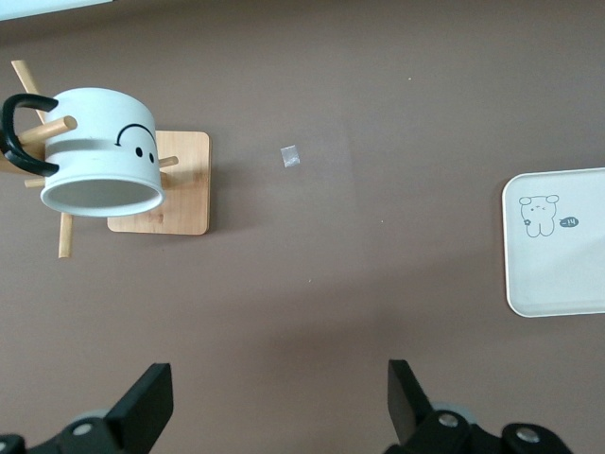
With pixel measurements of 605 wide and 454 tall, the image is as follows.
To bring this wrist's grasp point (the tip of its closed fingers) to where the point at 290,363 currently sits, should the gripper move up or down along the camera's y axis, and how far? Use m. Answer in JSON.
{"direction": "down", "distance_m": 0.150}

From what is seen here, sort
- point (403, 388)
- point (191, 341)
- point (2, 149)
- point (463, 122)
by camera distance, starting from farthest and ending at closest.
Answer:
point (191, 341)
point (463, 122)
point (2, 149)
point (403, 388)

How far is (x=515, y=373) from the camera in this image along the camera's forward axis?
0.569m

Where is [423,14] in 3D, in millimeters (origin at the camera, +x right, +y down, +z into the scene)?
(179, -327, 549)

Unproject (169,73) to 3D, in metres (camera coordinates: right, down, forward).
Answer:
(-0.213, -0.247, 0.570)

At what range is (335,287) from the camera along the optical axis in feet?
1.889

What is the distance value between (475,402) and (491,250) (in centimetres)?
24.2

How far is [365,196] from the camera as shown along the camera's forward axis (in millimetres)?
567

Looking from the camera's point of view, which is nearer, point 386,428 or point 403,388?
point 403,388

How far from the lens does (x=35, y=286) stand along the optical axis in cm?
59.8

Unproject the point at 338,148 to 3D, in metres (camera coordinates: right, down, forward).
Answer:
(0.052, -0.127, 0.565)

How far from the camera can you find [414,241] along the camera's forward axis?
0.567m

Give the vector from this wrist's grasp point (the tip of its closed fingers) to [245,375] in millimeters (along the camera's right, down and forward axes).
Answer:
(-87, 171, 425)

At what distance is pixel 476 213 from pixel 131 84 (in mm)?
575

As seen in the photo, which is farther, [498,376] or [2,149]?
[498,376]

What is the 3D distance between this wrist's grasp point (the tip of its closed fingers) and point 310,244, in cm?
41.3

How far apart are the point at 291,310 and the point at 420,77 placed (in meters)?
0.411

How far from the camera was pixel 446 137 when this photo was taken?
557mm

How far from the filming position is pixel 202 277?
1.918 feet

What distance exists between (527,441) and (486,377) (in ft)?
1.836

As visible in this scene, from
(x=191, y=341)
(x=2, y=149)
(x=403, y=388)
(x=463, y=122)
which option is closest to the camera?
(x=403, y=388)

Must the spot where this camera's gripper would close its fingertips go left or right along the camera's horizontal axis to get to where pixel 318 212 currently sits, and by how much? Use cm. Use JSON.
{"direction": "right", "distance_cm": 3.0}

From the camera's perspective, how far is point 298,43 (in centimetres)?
55.9

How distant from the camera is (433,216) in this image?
564mm

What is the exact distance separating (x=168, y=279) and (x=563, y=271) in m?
0.617

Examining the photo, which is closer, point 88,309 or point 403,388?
point 403,388

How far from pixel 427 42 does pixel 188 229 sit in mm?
465
